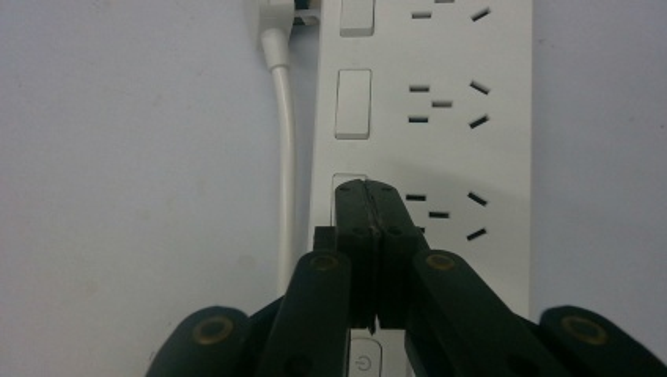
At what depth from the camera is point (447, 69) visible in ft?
0.43

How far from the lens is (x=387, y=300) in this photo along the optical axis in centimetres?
7.5

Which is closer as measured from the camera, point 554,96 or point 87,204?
point 554,96

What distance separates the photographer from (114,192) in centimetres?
18.1

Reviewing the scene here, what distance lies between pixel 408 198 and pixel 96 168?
0.17 meters

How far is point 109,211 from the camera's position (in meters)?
0.18

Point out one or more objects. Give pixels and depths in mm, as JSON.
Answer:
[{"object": "white power strip", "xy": [439, 118], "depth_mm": 131}]

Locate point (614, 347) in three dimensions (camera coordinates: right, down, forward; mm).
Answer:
(43, 24, 52)

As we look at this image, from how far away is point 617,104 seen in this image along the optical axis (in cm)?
14.2

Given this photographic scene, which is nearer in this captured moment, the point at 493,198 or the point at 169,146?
the point at 493,198

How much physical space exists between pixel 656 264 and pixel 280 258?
0.15 metres

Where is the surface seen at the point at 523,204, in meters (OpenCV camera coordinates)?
(0.069, 0.006, 0.124)

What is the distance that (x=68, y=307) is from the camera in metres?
0.18

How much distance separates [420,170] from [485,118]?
31mm

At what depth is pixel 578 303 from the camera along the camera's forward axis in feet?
0.46

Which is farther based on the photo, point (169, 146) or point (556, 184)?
point (169, 146)

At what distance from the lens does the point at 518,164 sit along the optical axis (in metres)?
0.12

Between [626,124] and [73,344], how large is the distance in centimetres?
28.3
